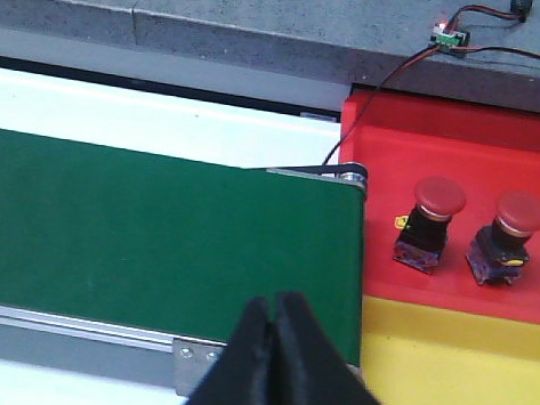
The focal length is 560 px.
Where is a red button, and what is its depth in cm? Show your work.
Location: (438, 194)
Opposite edges: (416, 196), (465, 196)
Size in pixels = 465 - 416 = 49 px
True size ~ 3.7 cm
Depth = focal length * true size / size in pixels = 560 * 3.7 / 49 = 42.3 cm
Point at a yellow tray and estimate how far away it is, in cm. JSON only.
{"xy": [507, 396], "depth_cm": 39.1}
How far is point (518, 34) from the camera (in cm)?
56.9
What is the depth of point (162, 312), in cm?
34.1
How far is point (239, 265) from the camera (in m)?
0.369
